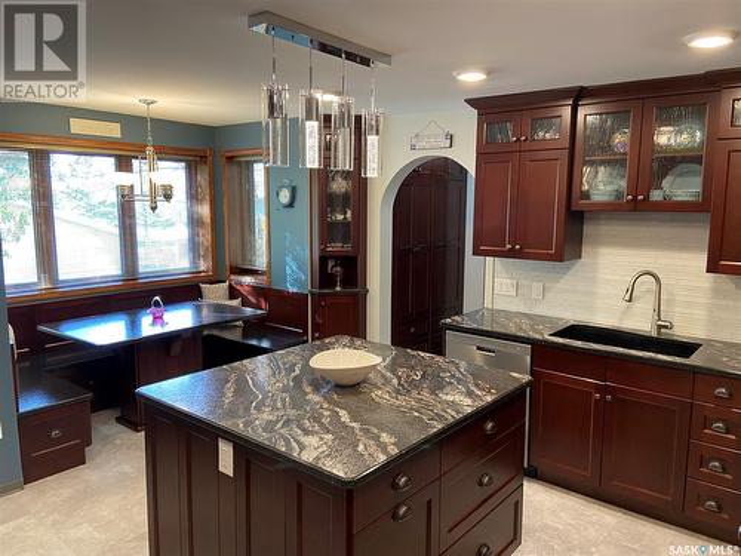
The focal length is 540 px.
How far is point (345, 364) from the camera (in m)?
2.38
